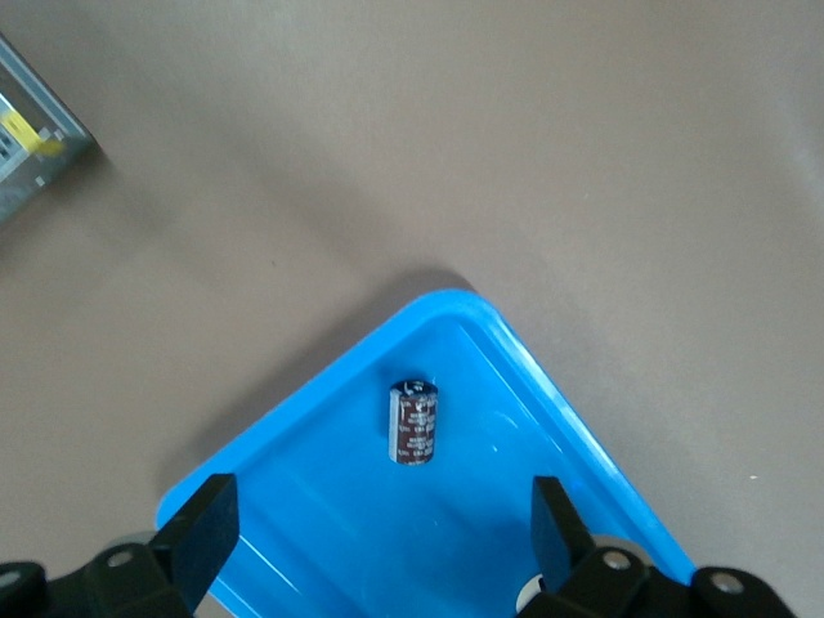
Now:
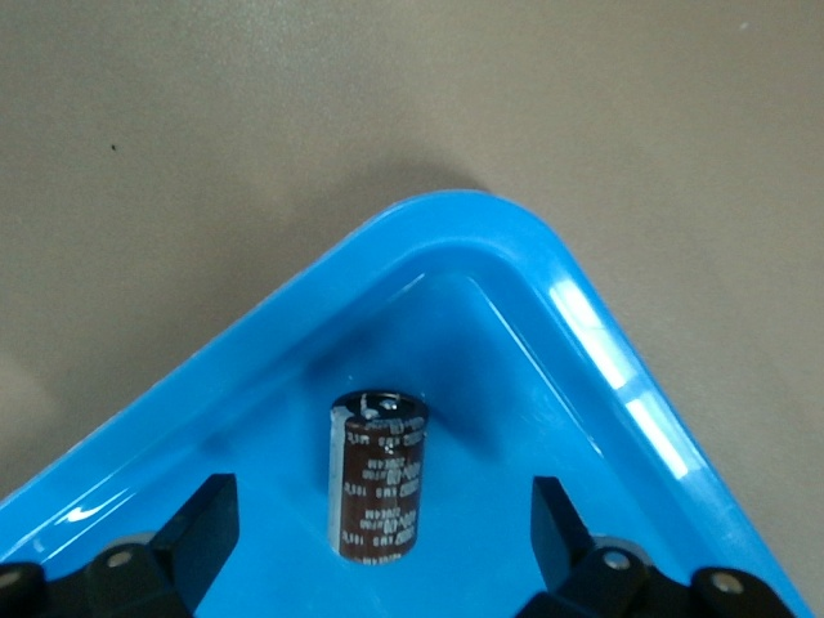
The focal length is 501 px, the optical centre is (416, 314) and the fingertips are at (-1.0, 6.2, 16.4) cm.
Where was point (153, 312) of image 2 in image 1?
[297, 345]
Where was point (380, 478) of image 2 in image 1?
[416, 422]
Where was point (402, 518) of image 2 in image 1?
[427, 442]
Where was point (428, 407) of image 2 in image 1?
[437, 388]
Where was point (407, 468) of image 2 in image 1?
[428, 417]
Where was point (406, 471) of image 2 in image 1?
[428, 419]
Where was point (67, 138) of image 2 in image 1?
[249, 258]
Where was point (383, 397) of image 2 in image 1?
[414, 383]
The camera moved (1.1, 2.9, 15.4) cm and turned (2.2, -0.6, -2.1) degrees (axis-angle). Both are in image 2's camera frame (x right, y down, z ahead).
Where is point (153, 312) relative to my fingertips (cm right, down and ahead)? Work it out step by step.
In image 1: (297, 345)
Lens distortion: small
Without the rotation = (297, 345) rotated by (-2.2, 0.6, 2.1) degrees = (301, 360)
Disparity in x = 301 − 153 = 148 px
Pixels from centre = 301 − 416 = -115 px
Depth = (focal length × move right − pixels from centre × move ahead) ÷ disparity = (501 × 1.1 − (-115) × 15.4) ÷ 148 = (551.1 − (-1771)) ÷ 148 = 2322.1 ÷ 148 = 15.7 cm
Right of the camera = (x − centre x) × depth ÷ focal length = (153 − 416) × 15.7 ÷ 501 = -8.2 cm
Down from the camera = (y − centre y) × depth ÷ focal length = (312 − 314) × 15.7 ÷ 501 = -0.1 cm
Offset = (right, down, depth) − fingertips = (-8.2, -0.1, 15.7) − (-1.0, 6.2, 16.4) = (-7.2, -6.3, -0.7) cm
Would the fingertips close on that exact spot? no
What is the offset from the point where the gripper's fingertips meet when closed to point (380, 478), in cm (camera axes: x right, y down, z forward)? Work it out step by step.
In image 1: (416, 422)
Lens distortion: small
Without the rotation = (416, 422) rotated by (-2.2, 0.6, 2.1) degrees = (417, 442)
Disparity in x = 417 − 380 = 37 px
Pixels from centre = 417 − 416 = 1 px
Depth = (focal length × move right − pixels from centre × move ahead) ÷ disparity = (501 × 1.1 − 1 × 15.4) ÷ 37 = (551.1 − 15.4) ÷ 37 = 535.7 ÷ 37 = 14.5 cm
Right of the camera = (x − centre x) × depth ÷ focal length = (380 − 416) × 14.5 ÷ 501 = -1.0 cm
Down from the camera = (y − centre y) × depth ÷ focal length = (478 − 314) × 14.5 ÷ 501 = 4.7 cm
Offset = (right, down, depth) − fingertips = (-1.0, 4.7, 14.5) − (-1.0, 6.2, 16.4) = (0.0, -1.5, -1.9) cm
Would the fingertips close on that exact spot? maybe
